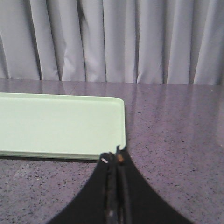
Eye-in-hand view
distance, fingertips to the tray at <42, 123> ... 0.327 m
